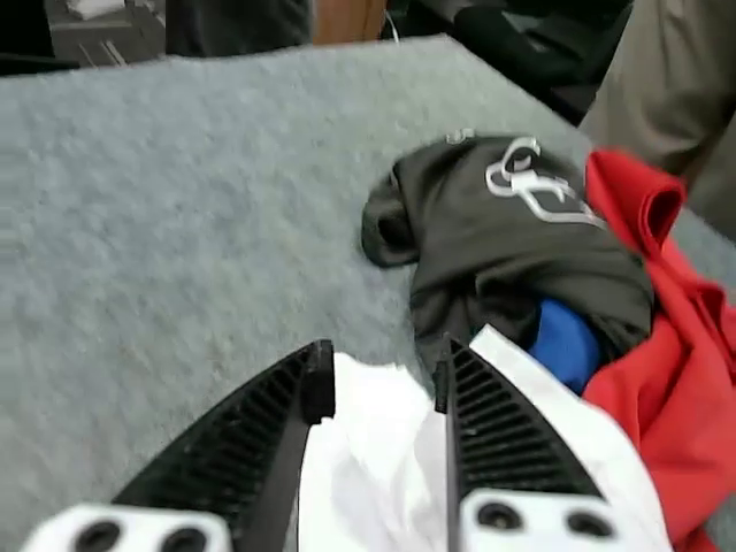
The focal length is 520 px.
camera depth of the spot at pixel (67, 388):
24.0 centimetres
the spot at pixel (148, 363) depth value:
25.5 centimetres
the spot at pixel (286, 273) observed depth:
30.7 centimetres
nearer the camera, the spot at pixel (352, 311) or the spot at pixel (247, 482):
the spot at pixel (247, 482)
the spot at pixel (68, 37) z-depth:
172.2 centimetres
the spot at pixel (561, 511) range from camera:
7.5 centimetres
